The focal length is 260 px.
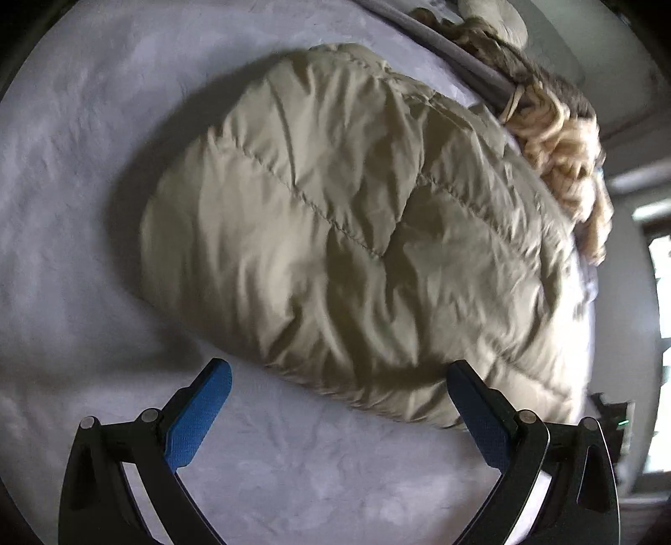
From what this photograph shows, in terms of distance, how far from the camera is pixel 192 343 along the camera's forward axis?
11.2cm

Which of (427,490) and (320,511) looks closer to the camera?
(320,511)

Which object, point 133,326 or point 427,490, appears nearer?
point 133,326

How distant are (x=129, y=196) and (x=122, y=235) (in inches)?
0.91

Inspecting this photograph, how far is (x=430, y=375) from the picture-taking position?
0.117 m

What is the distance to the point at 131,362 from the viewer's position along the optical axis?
97 millimetres

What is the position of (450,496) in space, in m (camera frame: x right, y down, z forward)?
(0.107, 0.197, 0.169)

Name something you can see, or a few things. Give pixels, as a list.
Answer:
- beige quilted puffer jacket (357,235)
- pale lavender bed sheet (84,210)

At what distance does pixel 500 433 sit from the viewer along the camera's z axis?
61 mm

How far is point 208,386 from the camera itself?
83 millimetres

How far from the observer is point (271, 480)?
11.4 centimetres

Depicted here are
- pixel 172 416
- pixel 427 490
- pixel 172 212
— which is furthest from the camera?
pixel 427 490

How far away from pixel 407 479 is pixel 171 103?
12.62 inches

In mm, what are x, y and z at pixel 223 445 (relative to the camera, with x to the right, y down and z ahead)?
(-58, 79, 104)

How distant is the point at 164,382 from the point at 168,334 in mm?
25

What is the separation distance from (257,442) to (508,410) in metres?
0.114

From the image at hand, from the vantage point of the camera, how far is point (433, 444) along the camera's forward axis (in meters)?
0.167

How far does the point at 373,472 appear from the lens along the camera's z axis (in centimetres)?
14.3
